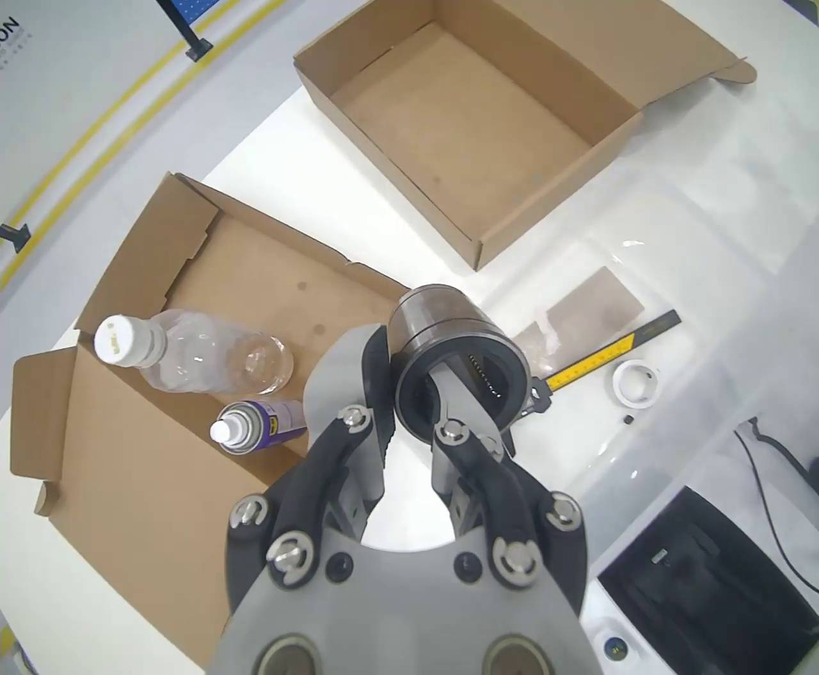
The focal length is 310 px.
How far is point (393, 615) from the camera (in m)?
0.052
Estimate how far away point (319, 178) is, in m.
0.381
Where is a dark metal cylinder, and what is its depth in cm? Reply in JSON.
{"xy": [448, 332], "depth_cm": 11.3}
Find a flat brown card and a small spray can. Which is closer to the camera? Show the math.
Flat brown card: pixel (594, 307), depth ≈ 31.8 cm
Small spray can: pixel (254, 426), depth ≈ 23.3 cm
Compare the depths: 23.3 < 31.8
Closer: small spray can
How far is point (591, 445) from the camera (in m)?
0.302
